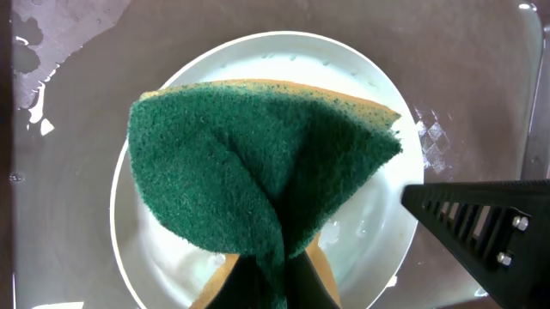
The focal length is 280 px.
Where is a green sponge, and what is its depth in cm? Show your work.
Position in the image: (256, 150)
Opposite edges: (166, 89), (336, 209)
Apparent size = sqrt((336 - 166)^2 + (209 - 89)^2) = 208 px
Actual size ≈ 5.5 cm
Depth = focal length * actual size / apparent size = 280 * 5.5 / 208 = 7.4 cm
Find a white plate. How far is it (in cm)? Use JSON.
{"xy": [167, 267], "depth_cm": 15.2}
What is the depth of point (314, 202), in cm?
7.4
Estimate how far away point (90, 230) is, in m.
0.142
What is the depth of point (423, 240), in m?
0.228
